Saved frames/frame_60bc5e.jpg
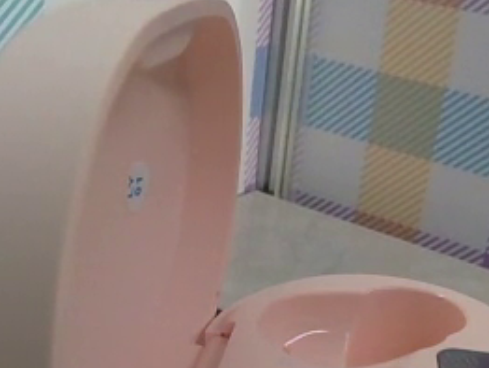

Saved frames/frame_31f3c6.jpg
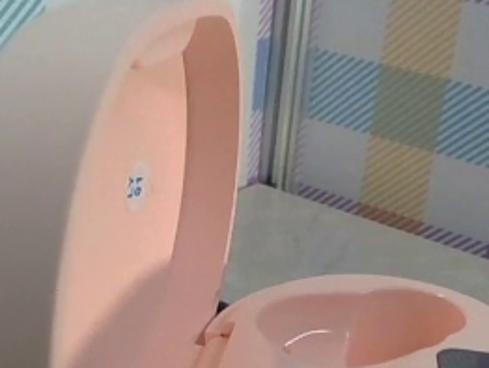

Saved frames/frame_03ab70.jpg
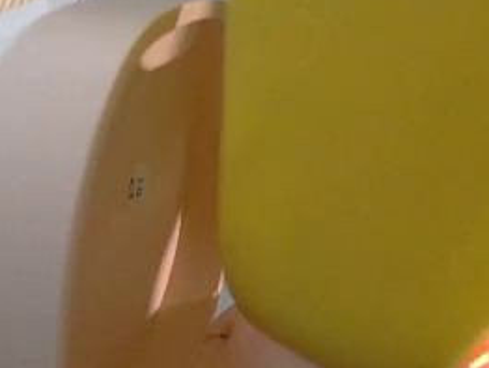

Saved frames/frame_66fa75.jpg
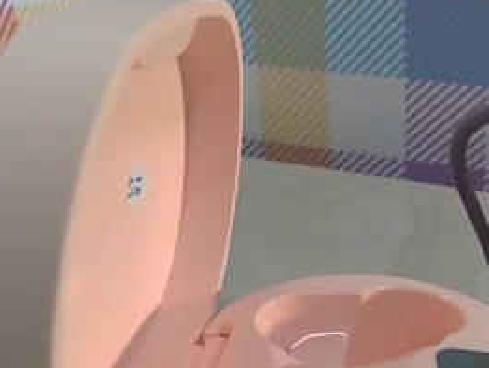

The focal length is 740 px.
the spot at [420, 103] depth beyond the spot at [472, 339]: 26.1 inches
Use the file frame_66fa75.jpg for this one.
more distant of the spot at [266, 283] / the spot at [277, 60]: the spot at [277, 60]
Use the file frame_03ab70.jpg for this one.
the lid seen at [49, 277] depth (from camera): 1.6 inches
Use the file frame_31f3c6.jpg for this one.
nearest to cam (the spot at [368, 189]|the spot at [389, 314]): the spot at [389, 314]
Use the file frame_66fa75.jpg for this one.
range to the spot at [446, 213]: 24.6 inches
